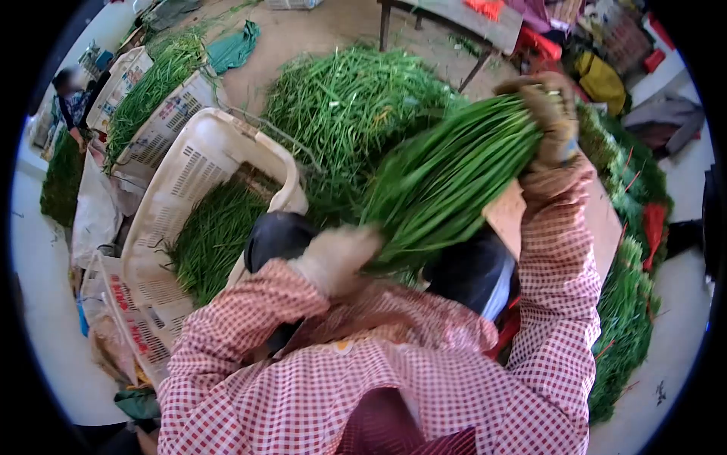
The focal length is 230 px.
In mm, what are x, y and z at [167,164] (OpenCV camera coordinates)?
(-664, -194, 549)

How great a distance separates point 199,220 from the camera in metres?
0.74

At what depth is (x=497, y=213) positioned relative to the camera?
43.7 centimetres

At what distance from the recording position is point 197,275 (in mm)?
698

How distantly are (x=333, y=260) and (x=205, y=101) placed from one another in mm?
965

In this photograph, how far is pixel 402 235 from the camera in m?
0.31

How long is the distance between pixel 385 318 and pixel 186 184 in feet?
2.66

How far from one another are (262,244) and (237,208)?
0.55 metres

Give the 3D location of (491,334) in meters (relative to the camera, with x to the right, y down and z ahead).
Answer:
(0.227, 0.204, 0.342)

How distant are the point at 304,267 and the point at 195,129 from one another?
66.5cm

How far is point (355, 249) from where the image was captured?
1.038 ft

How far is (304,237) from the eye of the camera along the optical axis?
0.41m

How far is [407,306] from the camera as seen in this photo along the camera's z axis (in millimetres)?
413

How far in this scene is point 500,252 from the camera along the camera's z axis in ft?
1.27

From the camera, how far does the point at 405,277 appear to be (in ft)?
2.66

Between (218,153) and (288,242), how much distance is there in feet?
2.09

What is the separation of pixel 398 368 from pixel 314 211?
2.113ft

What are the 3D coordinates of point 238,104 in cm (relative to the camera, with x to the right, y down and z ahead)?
(-63.0, -58.4, 92.1)
